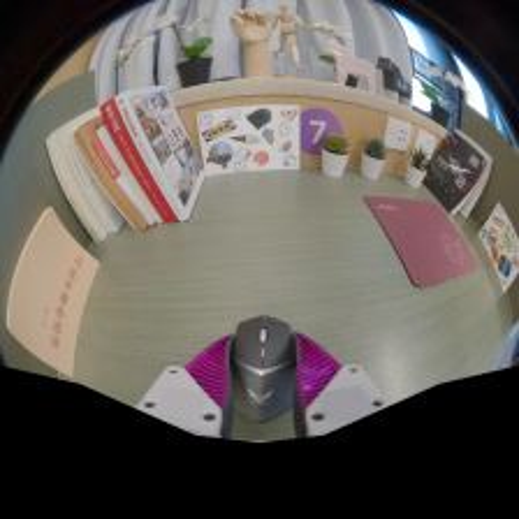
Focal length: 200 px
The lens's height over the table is 21.1 centimetres.
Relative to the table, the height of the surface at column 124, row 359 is 0.0 centimetres.
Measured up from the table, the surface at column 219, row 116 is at 13.3 centimetres.
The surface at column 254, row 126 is 10.3 centimetres above the table.
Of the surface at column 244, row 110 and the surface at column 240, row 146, the surface at column 240, row 146 is lower.
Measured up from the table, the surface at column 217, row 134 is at 9.3 centimetres.
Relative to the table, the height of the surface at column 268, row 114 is 12.9 centimetres.
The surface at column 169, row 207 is 3.5 centimetres above the table.
